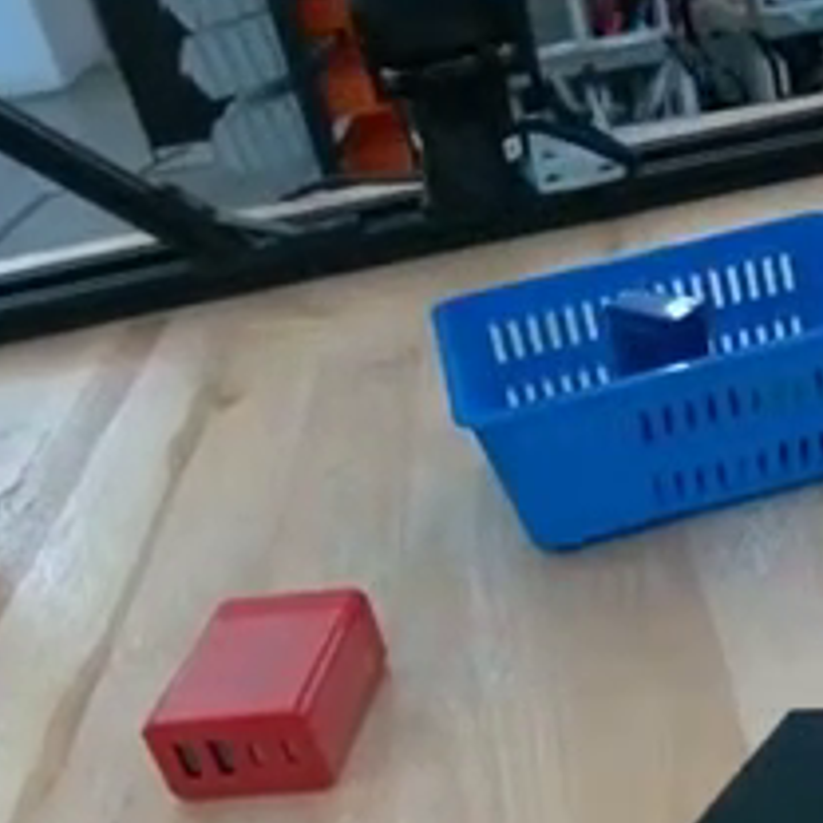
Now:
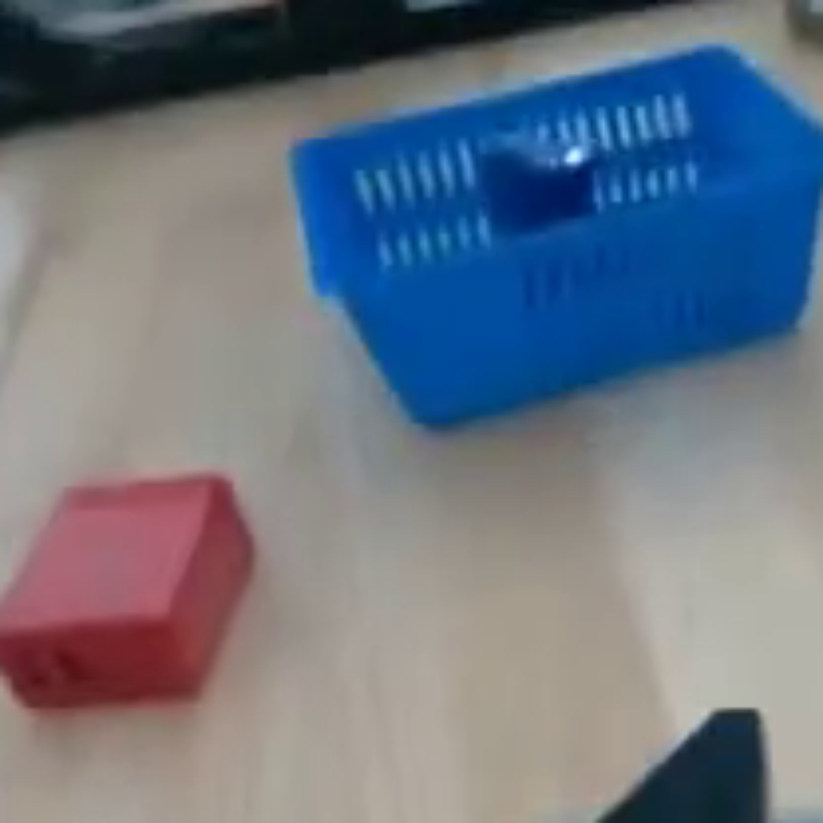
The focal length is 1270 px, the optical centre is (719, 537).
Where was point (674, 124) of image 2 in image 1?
[780, 280]
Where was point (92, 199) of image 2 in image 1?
[252, 360]
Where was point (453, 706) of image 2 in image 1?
[566, 797]
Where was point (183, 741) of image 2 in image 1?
out of view
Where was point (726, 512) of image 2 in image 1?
out of view
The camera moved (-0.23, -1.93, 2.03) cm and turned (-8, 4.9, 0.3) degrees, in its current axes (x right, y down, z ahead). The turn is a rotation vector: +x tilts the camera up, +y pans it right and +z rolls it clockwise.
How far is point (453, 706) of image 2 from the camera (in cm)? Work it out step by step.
Match in image 1: (566, 797)
Lens distortion: small
With the camera's turn undone = (566, 797) rotated by (8, -4.9, -0.3) degrees = (459, 620)
Disparity in y = 620 − 706 = -86 px
Pixels from centre = 620 − 537 = 83 px
Depth = (focal length × move down − pixels from centre × move ahead) ÷ disparity = (1270 × (-1.93) − 83 × 2.03) ÷ (-86) = (-2451.1 − 168.49) ÷ (-86) = -2619.59 ÷ (-86) = 30.5 cm
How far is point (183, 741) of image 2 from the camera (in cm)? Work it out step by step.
Match in image 1: out of view, so can't triangulate
Depth by eye ≈ 30.2 cm
